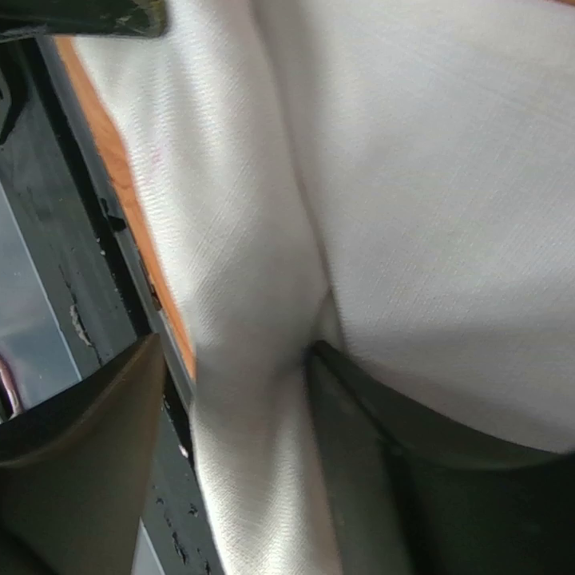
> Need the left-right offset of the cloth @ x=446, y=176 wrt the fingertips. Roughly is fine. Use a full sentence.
In the left-right direction, the cloth @ x=446, y=176 is displaced from the claw by 4 centimeters to the right.
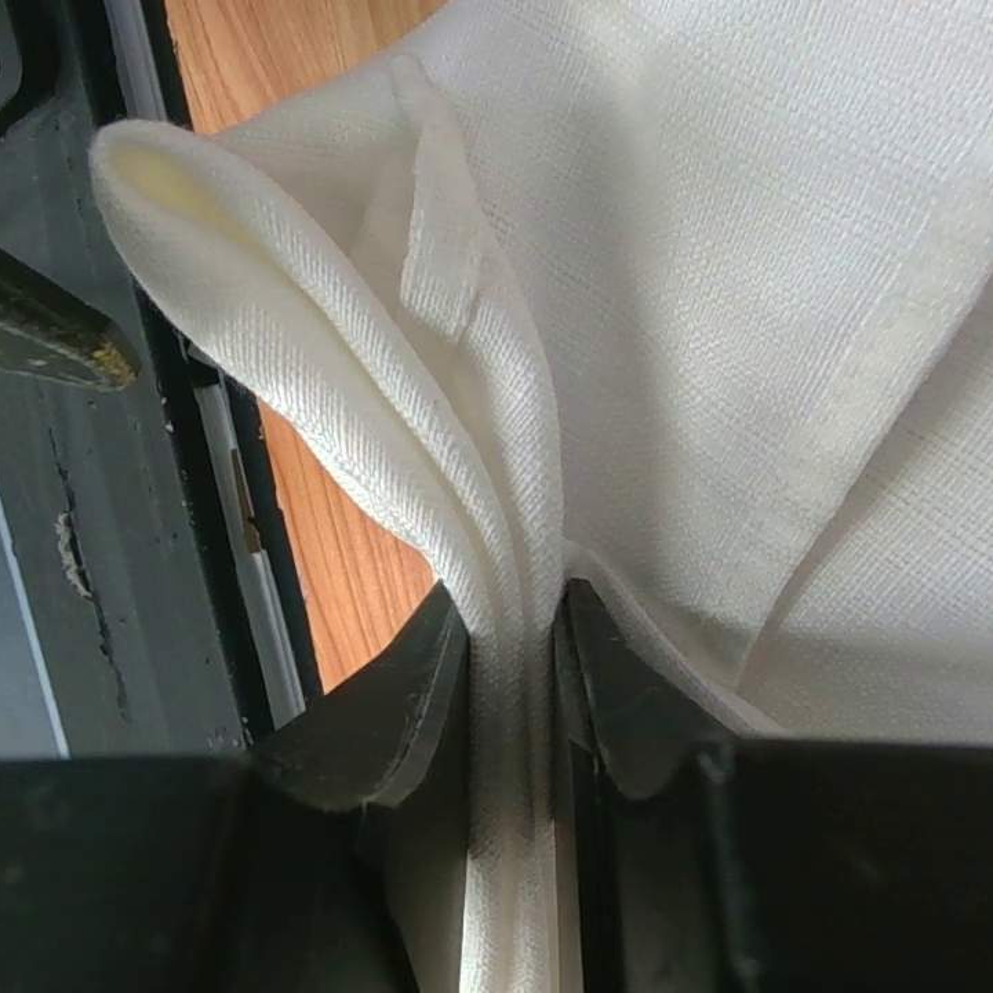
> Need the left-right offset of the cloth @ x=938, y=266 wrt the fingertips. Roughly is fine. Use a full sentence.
In the left-right direction, the cloth @ x=938, y=266 is displaced from the claw by 5 centimeters to the right.
